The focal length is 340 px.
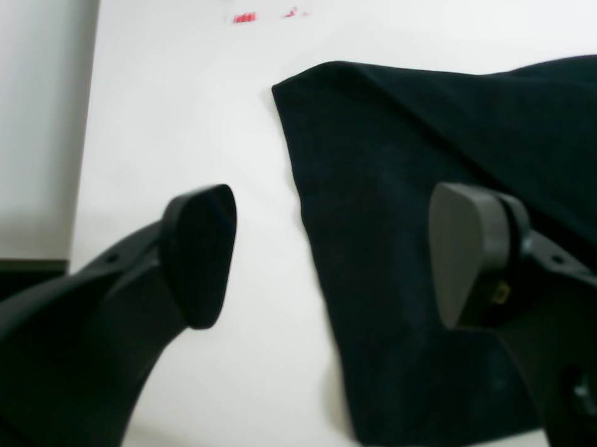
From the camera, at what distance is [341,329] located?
236 mm

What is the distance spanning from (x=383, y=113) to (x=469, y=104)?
0.194 feet

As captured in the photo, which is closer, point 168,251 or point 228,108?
point 168,251

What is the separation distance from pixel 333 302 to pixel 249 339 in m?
0.075

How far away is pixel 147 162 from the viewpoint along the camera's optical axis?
1.081 ft

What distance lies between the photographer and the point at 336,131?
0.256m

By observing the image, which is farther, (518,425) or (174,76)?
(174,76)

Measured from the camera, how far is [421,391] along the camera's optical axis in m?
0.208

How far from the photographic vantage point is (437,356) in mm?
206

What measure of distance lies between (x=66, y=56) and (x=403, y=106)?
48.3cm

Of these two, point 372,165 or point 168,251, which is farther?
point 372,165

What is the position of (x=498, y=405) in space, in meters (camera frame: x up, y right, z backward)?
(-0.110, 0.120, -0.187)

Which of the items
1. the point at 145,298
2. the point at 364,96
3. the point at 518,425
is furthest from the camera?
the point at 364,96

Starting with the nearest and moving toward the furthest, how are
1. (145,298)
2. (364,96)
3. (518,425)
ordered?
1. (145,298)
2. (518,425)
3. (364,96)

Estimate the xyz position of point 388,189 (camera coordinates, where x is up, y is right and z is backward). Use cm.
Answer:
(2.4, 6.5, -23.4)

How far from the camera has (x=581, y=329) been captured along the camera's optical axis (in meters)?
0.056

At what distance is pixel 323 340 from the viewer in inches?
9.48

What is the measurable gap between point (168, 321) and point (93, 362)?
0.019m

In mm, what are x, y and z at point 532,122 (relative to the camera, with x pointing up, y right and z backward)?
(66, 152, -201)

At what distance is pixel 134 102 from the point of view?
34.5 centimetres

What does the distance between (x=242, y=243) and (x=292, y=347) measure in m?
0.089

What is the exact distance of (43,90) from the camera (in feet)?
1.594

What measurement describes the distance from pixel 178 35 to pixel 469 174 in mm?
292
